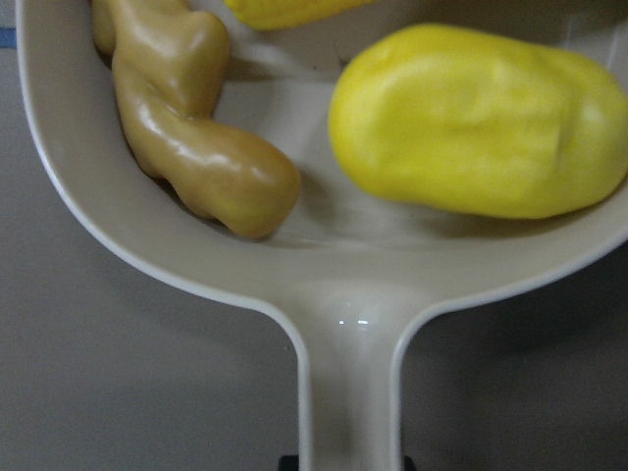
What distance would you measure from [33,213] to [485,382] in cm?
21.1

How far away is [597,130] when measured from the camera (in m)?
0.135

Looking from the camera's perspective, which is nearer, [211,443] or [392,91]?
[392,91]

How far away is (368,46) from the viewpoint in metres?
0.185

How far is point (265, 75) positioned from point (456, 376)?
0.148 m

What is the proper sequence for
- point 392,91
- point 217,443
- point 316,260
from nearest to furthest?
point 392,91 < point 316,260 < point 217,443

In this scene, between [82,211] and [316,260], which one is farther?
[316,260]

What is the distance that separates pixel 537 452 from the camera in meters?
0.186

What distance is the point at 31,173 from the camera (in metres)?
0.207

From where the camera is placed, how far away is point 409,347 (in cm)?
19.0

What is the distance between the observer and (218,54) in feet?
0.551

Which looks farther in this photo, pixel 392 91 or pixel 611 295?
pixel 611 295

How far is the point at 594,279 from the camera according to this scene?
0.182 m

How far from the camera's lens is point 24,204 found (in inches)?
8.17

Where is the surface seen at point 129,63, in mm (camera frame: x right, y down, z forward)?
(-68, -64, 167)

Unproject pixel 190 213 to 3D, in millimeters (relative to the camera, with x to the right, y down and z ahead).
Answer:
(-49, -10, 180)

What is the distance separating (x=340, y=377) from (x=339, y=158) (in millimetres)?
71

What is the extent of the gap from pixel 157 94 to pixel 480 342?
0.521ft

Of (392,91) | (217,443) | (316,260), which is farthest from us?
(217,443)

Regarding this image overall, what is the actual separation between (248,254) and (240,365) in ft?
0.192

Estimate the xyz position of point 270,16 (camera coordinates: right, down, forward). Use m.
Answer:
(-0.016, -0.083, 0.170)

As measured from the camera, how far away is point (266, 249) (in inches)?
6.93

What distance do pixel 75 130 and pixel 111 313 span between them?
83mm
